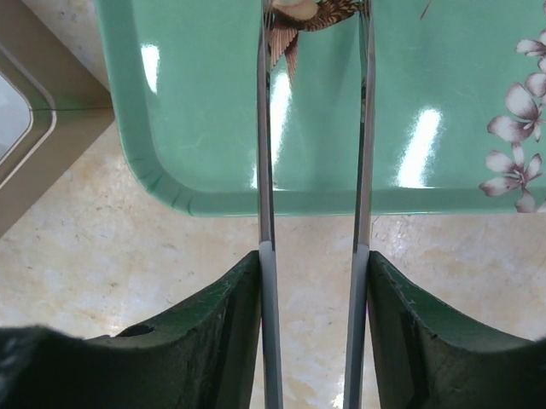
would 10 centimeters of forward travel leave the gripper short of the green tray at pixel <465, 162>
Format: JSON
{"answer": false}
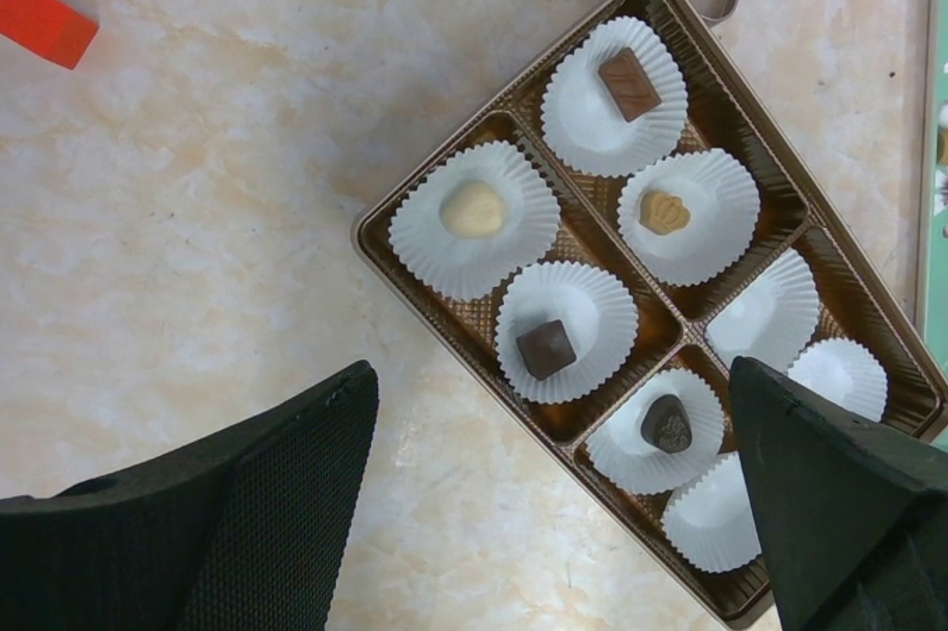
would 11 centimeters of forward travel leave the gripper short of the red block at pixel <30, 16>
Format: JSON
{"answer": true}
